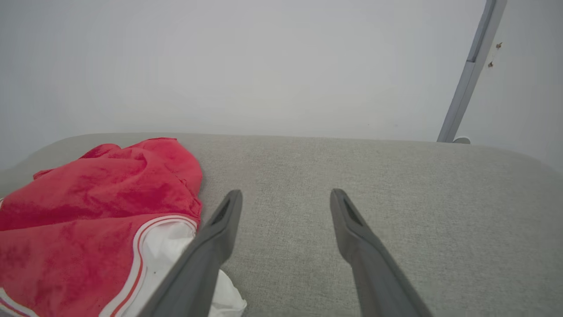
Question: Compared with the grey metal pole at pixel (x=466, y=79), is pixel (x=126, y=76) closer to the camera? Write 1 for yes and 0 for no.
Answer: 0

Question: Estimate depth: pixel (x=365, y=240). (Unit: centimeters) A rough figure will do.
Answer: Depth: 8 centimeters.

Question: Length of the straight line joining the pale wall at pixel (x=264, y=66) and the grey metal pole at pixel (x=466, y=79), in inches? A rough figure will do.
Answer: About 17 inches.

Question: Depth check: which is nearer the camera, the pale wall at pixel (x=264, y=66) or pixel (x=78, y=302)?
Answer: It looks like pixel (x=78, y=302) is nearer.

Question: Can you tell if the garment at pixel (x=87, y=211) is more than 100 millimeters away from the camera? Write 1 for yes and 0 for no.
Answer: 1

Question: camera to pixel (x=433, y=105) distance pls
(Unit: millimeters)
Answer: Somewhere near 489 millimeters.

